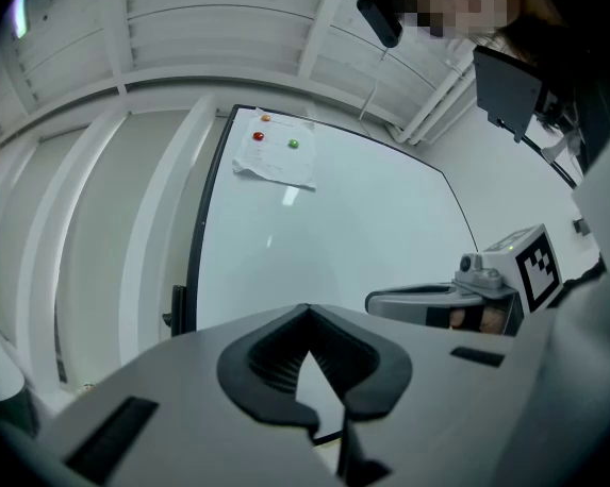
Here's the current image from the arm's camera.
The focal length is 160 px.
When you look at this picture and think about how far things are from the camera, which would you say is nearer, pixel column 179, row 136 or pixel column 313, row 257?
pixel column 313, row 257

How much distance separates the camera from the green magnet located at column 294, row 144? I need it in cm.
41.2 cm

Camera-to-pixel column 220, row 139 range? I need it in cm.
35.0 cm

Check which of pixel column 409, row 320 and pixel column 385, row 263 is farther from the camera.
pixel column 385, row 263

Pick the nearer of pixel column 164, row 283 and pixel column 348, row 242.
pixel column 348, row 242

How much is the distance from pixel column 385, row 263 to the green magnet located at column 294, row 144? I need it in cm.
41.3 cm

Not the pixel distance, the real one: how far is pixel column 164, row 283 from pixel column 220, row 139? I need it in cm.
66.9 cm

